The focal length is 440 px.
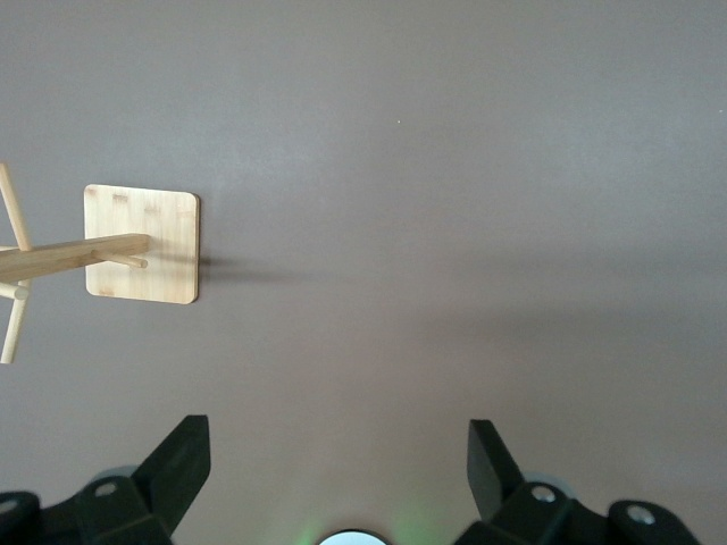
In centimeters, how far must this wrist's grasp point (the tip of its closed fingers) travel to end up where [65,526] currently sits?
8.7

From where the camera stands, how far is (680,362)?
0.65 metres

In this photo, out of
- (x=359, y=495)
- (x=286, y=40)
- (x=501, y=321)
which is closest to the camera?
(x=286, y=40)

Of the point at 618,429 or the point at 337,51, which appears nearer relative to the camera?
the point at 337,51

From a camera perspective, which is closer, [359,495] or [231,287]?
[231,287]

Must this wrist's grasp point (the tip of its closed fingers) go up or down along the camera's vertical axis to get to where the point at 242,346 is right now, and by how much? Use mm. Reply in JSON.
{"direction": "down", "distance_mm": 41}

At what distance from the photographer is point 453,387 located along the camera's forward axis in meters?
0.66

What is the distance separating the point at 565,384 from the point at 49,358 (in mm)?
783

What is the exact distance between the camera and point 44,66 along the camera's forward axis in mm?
596

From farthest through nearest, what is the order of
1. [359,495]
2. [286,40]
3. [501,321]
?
[359,495] → [501,321] → [286,40]

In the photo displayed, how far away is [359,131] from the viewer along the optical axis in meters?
0.60

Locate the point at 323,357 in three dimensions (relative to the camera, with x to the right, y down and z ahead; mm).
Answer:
(-65, 119, 657)

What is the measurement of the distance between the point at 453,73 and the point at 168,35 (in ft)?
1.27

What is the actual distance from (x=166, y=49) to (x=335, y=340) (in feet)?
1.52

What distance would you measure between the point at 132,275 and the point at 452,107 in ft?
1.67

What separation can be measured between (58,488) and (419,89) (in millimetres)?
830

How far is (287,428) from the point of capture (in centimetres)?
67.7

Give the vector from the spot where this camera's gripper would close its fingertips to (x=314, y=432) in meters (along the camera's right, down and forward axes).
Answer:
(-0.071, 0.176, 0.513)

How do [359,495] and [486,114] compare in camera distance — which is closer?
[486,114]

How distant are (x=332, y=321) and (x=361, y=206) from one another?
0.17 meters

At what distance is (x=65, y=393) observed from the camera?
0.68m

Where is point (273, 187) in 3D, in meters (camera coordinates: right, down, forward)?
(-0.132, -0.126, 0.617)

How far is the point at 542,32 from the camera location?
1.893 feet

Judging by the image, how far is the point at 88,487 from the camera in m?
0.11

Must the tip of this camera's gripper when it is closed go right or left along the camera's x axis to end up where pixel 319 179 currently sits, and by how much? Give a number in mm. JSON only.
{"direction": "left", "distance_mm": 56}

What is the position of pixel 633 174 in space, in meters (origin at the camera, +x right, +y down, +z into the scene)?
(0.369, -0.143, 0.605)

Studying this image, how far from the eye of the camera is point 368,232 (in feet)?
2.05
